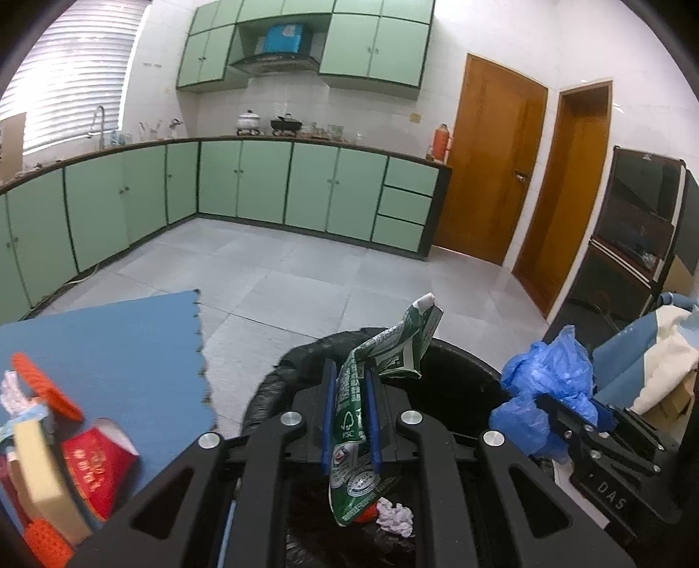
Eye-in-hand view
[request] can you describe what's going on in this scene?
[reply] it's a kitchen with pale green cabinets, a grey tiled floor and brown wooden doors at the back. in front there's a bin with a black liner, with a crumpled green and white package over it. a blue surface on the left has some colourful packages and other bits on it.
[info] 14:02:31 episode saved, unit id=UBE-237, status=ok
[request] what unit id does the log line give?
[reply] the unit id is UBE-237.
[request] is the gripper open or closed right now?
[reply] it's closed around the crumpled package.
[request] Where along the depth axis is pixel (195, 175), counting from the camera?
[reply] 1.93 m
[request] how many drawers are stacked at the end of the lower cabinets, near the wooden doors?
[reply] three drawers
